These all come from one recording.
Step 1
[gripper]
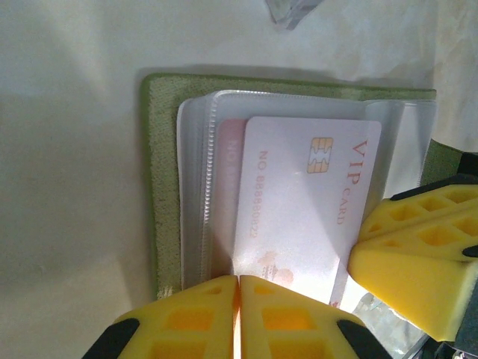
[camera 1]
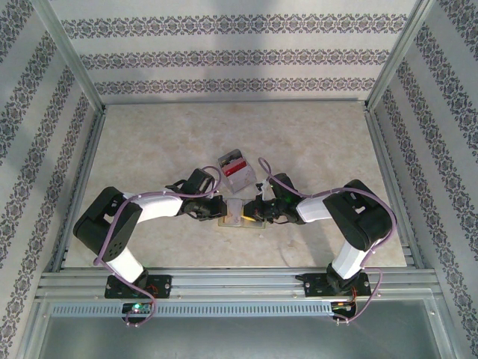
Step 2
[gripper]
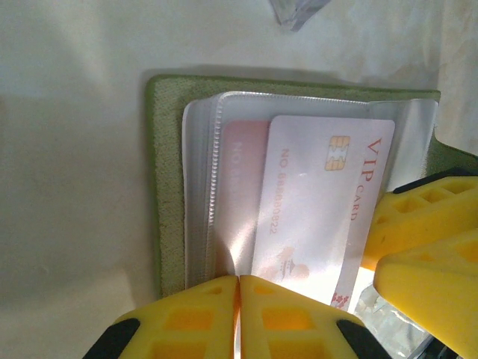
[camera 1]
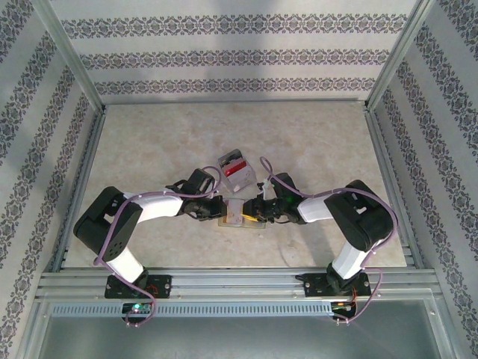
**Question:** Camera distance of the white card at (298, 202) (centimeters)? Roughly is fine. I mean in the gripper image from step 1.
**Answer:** 10 centimeters

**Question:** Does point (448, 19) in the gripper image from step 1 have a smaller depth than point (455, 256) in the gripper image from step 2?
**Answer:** no

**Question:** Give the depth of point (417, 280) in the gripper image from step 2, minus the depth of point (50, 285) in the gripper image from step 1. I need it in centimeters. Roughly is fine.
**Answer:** 3 centimeters

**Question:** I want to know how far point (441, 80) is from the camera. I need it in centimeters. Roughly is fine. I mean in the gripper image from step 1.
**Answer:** 16 centimeters

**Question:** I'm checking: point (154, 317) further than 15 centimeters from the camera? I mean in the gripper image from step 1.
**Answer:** no

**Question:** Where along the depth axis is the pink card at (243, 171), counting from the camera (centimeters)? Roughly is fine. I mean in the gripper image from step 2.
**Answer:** 8 centimeters

